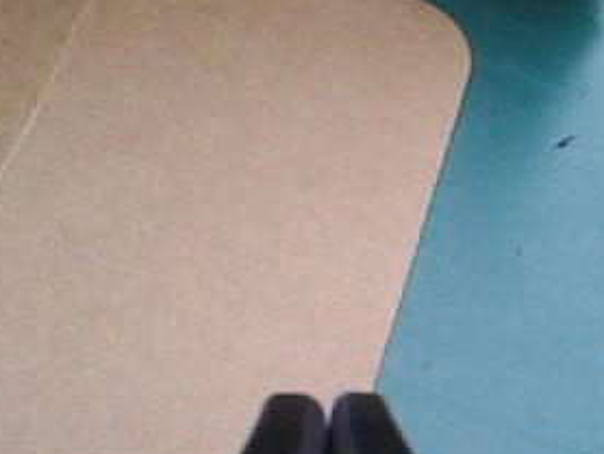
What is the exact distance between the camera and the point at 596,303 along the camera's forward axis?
0.793 feet

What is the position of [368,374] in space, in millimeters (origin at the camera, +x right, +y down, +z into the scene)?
(14, 32, 235)

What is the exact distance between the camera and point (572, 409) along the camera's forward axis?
0.763 feet

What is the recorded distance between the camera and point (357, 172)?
25.5 centimetres

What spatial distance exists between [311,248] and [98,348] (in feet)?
0.172

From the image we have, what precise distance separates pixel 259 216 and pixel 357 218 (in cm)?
2.3

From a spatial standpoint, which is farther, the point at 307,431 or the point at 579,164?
the point at 579,164

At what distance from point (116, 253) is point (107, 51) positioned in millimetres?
56

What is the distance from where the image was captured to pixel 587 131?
10.27 inches

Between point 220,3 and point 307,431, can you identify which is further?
point 220,3

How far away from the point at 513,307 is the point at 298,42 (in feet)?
0.284

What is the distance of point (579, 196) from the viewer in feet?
0.831

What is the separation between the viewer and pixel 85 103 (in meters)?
0.264

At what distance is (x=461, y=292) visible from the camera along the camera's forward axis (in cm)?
24.4

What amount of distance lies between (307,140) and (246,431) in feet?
0.236

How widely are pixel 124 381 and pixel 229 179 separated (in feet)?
0.175

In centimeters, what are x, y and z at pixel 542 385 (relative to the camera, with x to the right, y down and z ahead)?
(5.2, 3.4, 23.5)

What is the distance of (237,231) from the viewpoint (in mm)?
249

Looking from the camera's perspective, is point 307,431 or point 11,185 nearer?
point 307,431

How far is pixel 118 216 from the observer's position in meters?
0.250

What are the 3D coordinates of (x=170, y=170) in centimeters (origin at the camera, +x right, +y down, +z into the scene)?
(-3.1, -1.4, 25.6)
